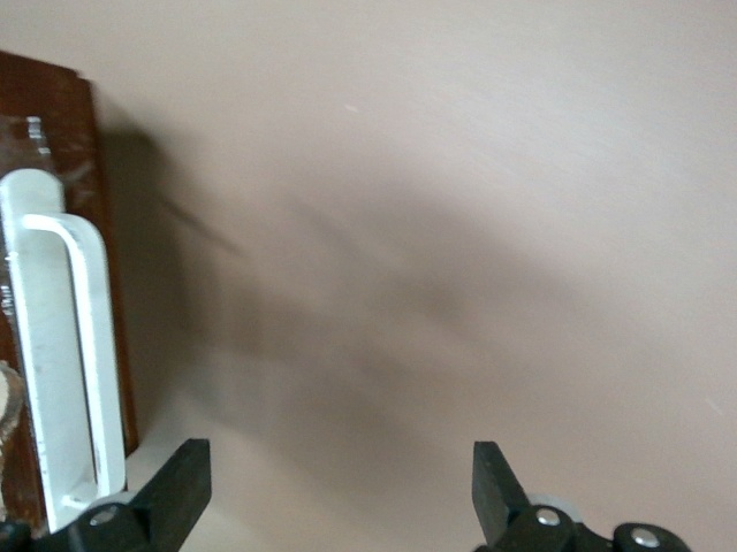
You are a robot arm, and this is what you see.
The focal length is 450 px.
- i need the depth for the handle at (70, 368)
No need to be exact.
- Around 28 cm.
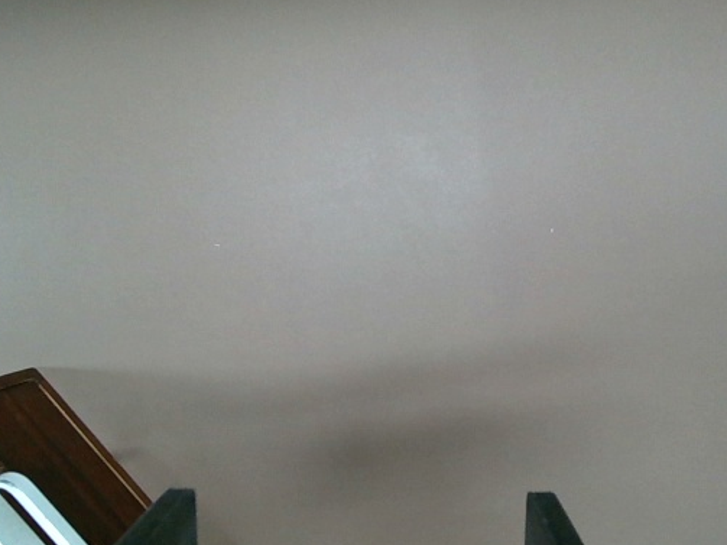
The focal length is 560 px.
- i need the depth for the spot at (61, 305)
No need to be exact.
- Around 61 cm.
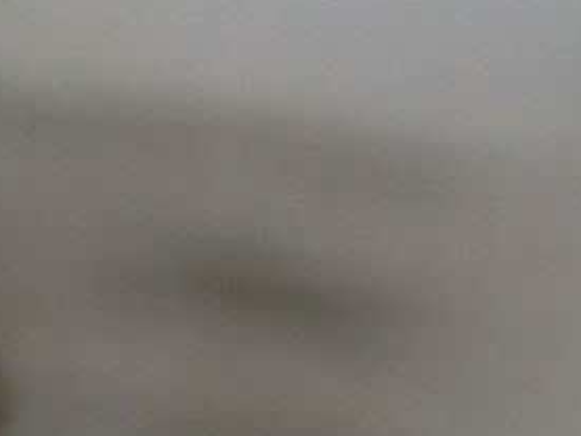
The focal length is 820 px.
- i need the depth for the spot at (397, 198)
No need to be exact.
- Around 50 cm.
